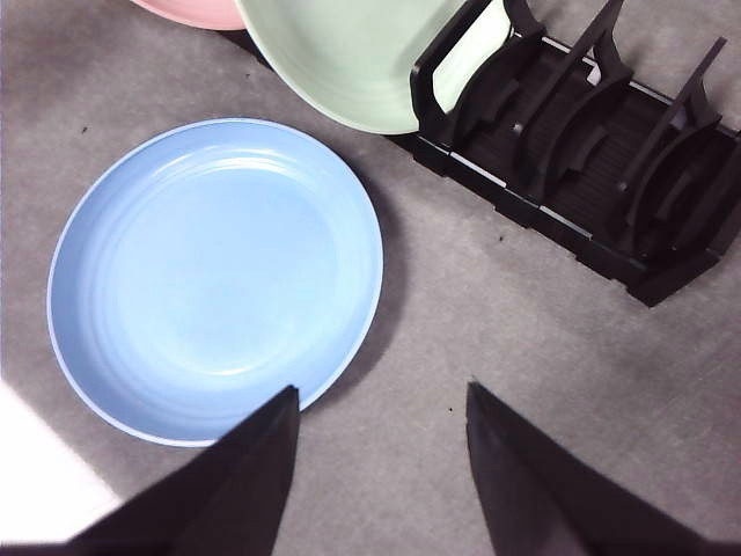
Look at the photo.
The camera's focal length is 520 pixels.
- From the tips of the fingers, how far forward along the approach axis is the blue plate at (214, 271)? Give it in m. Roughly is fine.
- 0.20 meters more.
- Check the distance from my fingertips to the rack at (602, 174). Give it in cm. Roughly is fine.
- Estimated at 25 centimeters.
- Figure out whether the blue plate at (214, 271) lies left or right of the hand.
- For the blue plate at (214, 271), it's left.
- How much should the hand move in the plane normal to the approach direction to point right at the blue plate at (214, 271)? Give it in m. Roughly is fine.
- To center the blue plate at (214, 271) on the tool axis, the gripper moves 0.10 meters to the left and 0.04 meters down.
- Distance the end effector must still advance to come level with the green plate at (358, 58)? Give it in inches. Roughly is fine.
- The green plate at (358, 58) is 9 inches ahead.
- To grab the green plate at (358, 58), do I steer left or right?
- Left, that's it.
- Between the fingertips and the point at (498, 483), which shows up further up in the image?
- The fingertips are further up in the image.
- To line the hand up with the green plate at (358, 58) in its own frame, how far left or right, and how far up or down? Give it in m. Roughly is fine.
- Move 0.01 meters to the left and 0.08 meters up.
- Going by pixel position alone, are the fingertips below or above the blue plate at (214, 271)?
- The fingertips appear below the blue plate at (214, 271) in the frame.
